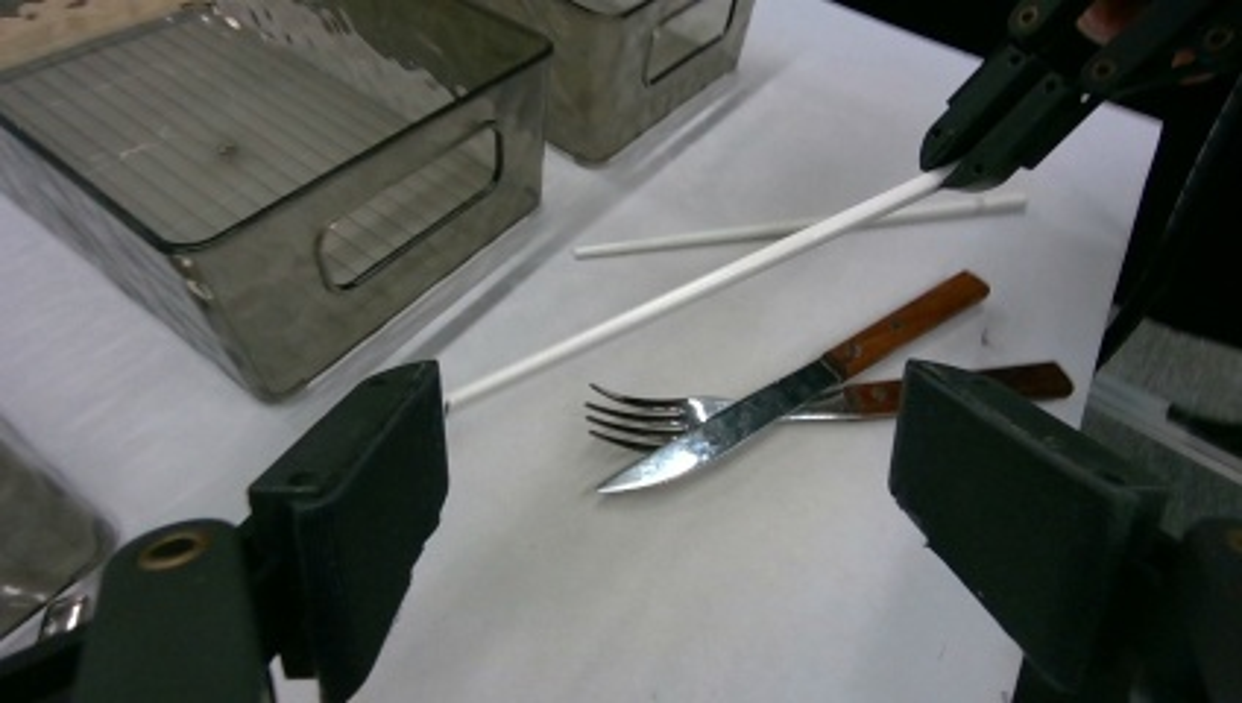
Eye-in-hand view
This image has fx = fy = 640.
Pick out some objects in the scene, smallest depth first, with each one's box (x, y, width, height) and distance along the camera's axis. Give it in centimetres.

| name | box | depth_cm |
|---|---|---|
| gray transparent plastic bin | [0, 419, 114, 240] | 16.5 |
| fork with wooden handle | [586, 360, 486, 91] | 23.1 |
| knife with wooden handle | [598, 272, 392, 220] | 25.1 |
| gray transparent plastic bin | [469, 0, 287, 164] | 28.2 |
| gray transparent plastic bin | [0, 0, 551, 398] | 28.3 |

